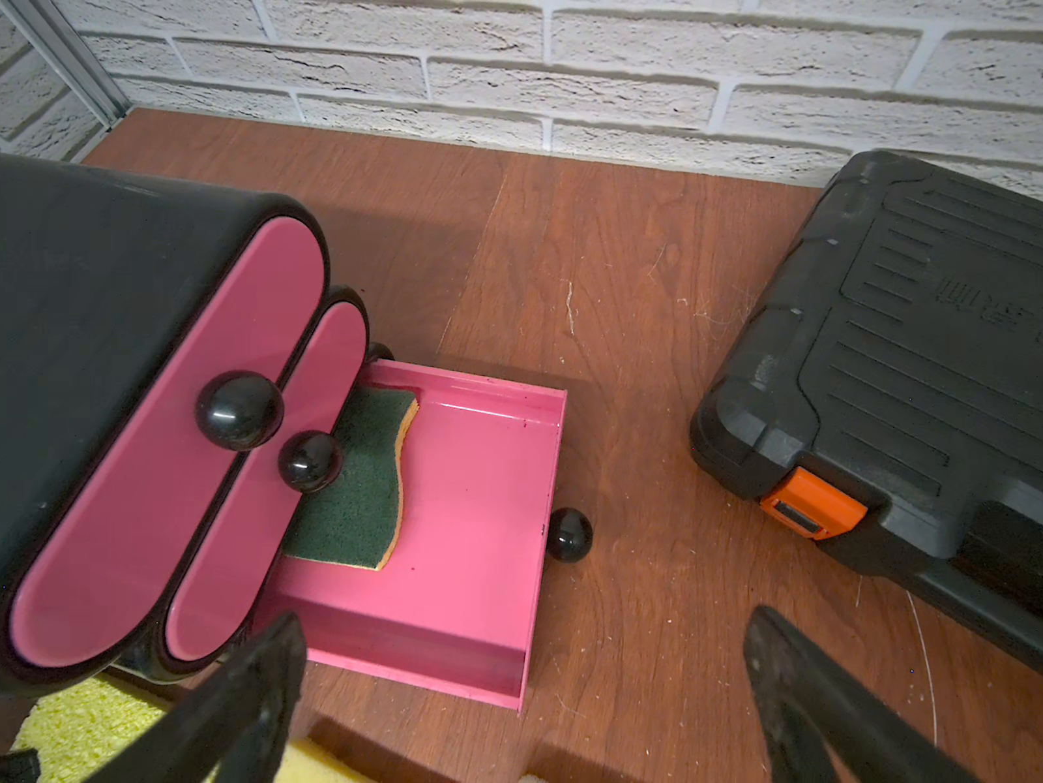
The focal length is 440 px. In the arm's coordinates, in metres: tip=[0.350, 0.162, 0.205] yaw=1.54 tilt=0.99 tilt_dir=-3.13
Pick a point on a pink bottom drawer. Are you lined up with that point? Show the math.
Pink bottom drawer: pixel (433, 621)
Where the gripper would land if lowered vertically: (547, 648)
Error right in the picture ≈ -0.069 m
Error up in the picture ≈ 0.013 m
Picture right, in the arm's axes = (cos(yaw), sin(yaw)) = (cos(1.54), sin(1.54)) = (0.031, 1.000)
Picture up, in the arm's axes = (-sin(yaw), cos(yaw)) = (-1.000, 0.031)
Move = error right × picture right + error up × picture up = -0.069 × (0.031, 1.000) + 0.013 × (-1.000, 0.031) = (-0.015, -0.069) m
Goal = tip + move = (0.350, 0.162) + (-0.015, -0.069) = (0.335, 0.093) m
Distance to move = √((-0.015)² + (-0.069)²) = 0.071 m
Lined up (within 0.02 m)? 0.071 ≥ 0.02, so no
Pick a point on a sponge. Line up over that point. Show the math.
Sponge: pixel (347, 523)
Where the gripper would land if lowered vertically: (547, 648)
Error right in the picture ≈ -0.123 m
Error up in the picture ≈ 0.061 m
Picture right, in the arm's axes = (cos(yaw), sin(yaw)) = (cos(1.54), sin(1.54)) = (0.031, 1.000)
Picture up, in the arm's axes = (-sin(yaw), cos(yaw)) = (-1.000, 0.031)
Move = error right × picture right + error up × picture up = -0.123 × (0.031, 1.000) + 0.061 × (-1.000, 0.031) = (-0.065, -0.121) m
Goal = tip + move = (0.350, 0.162) + (-0.065, -0.121) = (0.285, 0.041) m
Distance to move = √((-0.065)² + (-0.121)²) = 0.137 m
Already lined up (within 0.02 m)? 0.137 ≥ 0.02, so no
